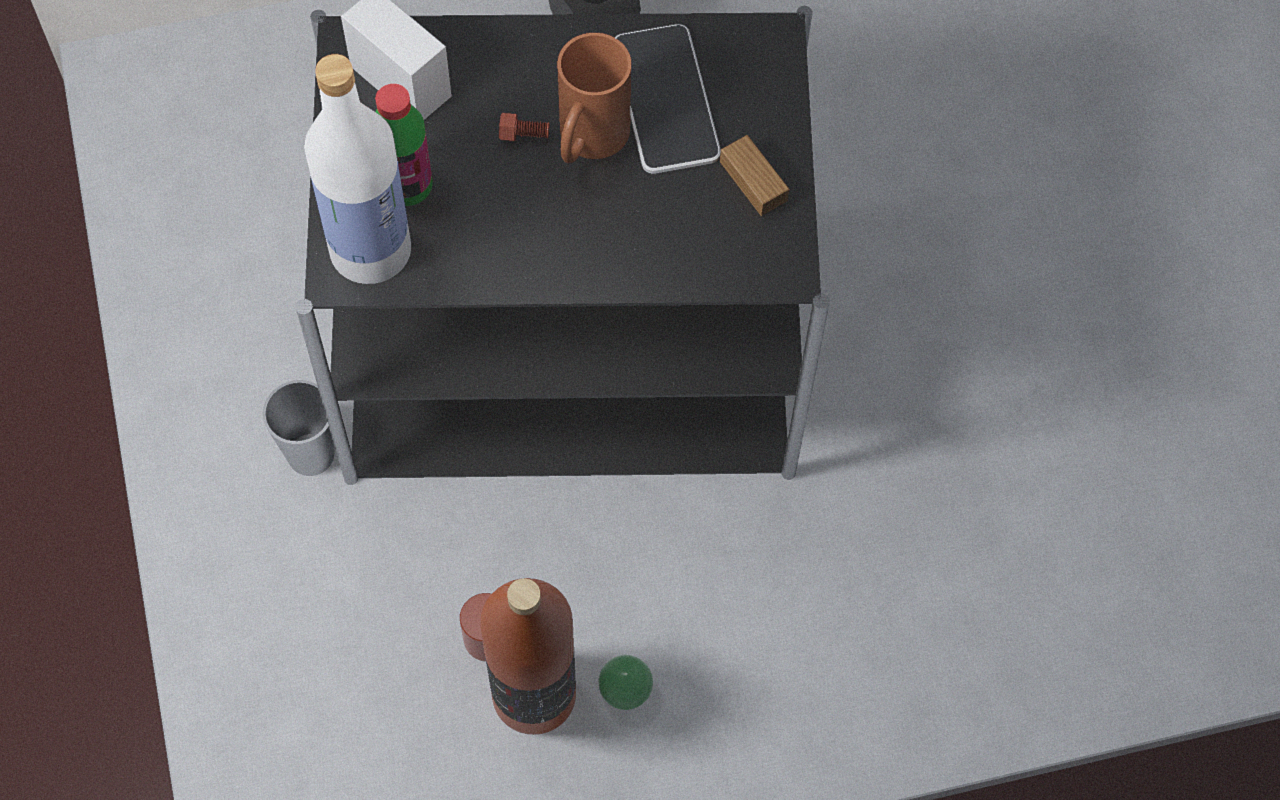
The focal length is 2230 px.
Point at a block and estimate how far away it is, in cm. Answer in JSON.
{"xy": [754, 175], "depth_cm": 208.7}
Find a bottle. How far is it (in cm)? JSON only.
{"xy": [530, 655], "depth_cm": 209.2}
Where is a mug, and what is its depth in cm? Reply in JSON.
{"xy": [594, 112], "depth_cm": 204.4}
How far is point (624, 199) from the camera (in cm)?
210.2
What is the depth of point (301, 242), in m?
2.55
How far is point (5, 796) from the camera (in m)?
2.98
